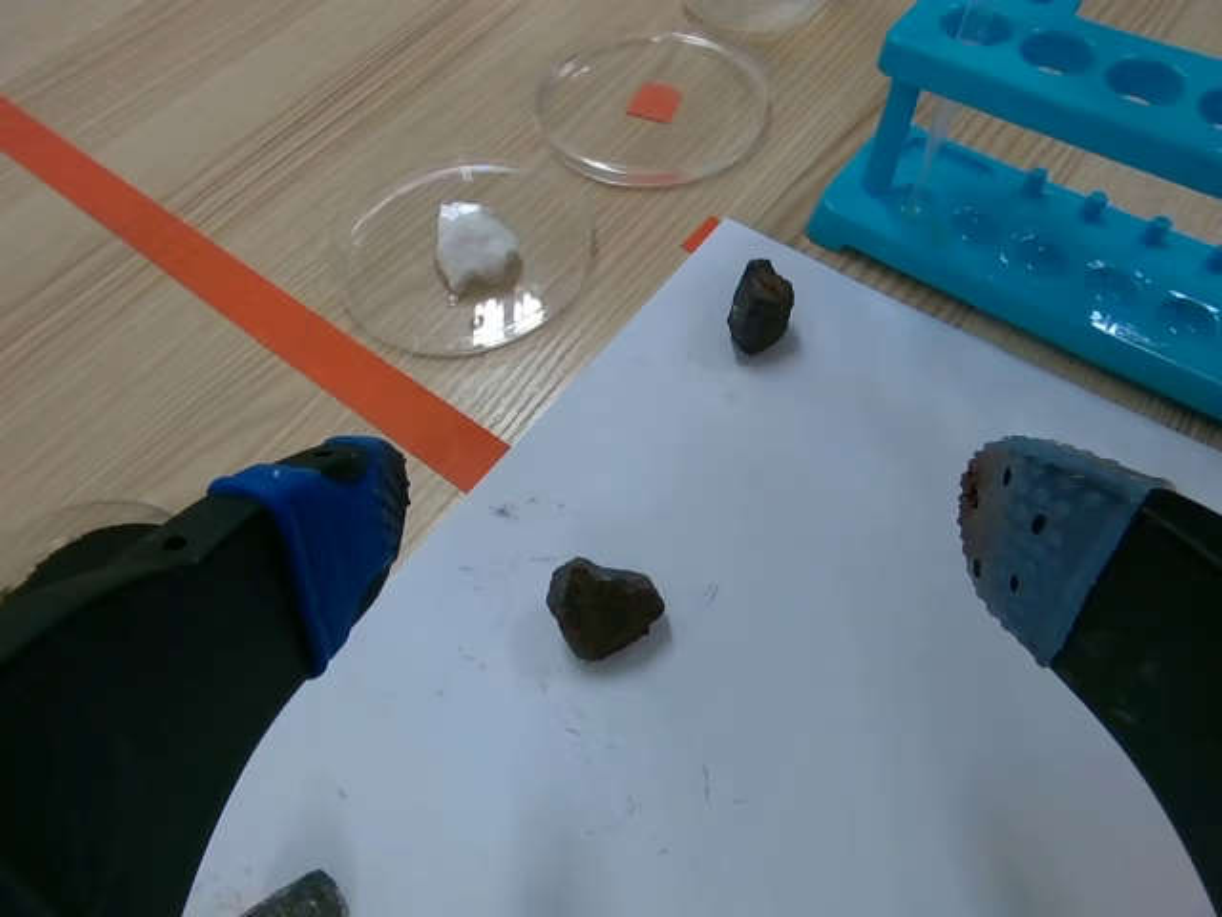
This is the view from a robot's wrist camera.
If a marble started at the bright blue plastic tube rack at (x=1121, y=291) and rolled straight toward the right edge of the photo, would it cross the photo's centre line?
no

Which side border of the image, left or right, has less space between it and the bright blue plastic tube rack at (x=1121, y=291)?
right

